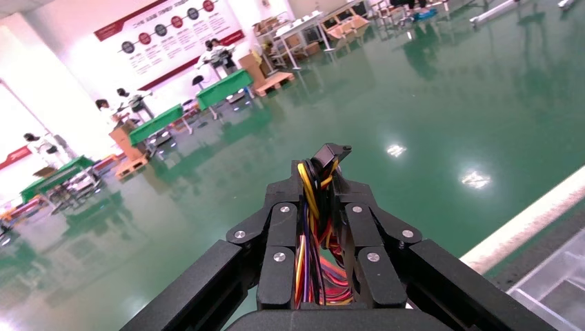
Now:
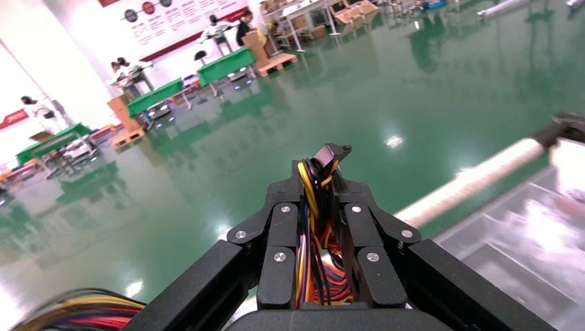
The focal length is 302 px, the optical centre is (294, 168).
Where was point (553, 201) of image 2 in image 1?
out of view
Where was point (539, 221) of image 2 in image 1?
out of view
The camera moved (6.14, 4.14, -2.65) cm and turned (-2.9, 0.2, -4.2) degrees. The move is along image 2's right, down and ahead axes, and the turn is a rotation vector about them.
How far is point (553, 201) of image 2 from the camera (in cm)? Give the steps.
In image 1: out of view, so can't triangulate
Depth by eye ≈ 35.7 cm
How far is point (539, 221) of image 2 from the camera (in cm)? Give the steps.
In image 1: out of view, so can't triangulate
Depth by eye ≈ 34.1 cm
